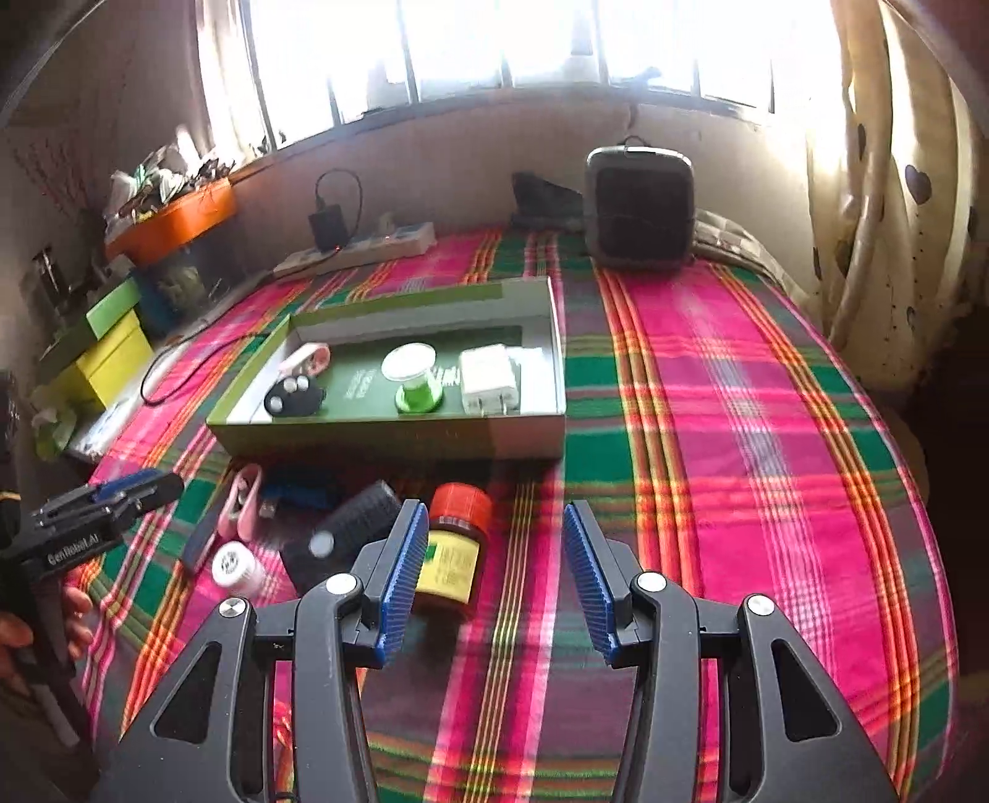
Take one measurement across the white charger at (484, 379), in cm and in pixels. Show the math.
Physical size ≈ 3.3 cm
Edges: (461, 382), (517, 377)
Size in pixels = √((517 − 461)² + (382 − 377)²) = 56 px
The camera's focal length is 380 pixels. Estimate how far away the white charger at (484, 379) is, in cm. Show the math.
Depth = focal length × physical size / size in pixels = 380 × 3.3 / 56 = 22.4 cm
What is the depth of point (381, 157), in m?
0.470
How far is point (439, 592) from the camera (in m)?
0.127
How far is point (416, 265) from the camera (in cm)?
44.1
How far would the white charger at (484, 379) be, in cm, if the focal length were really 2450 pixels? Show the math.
Depth = focal length × physical size / size in pixels = 2450 × 3.3 / 56 = 144.4 cm
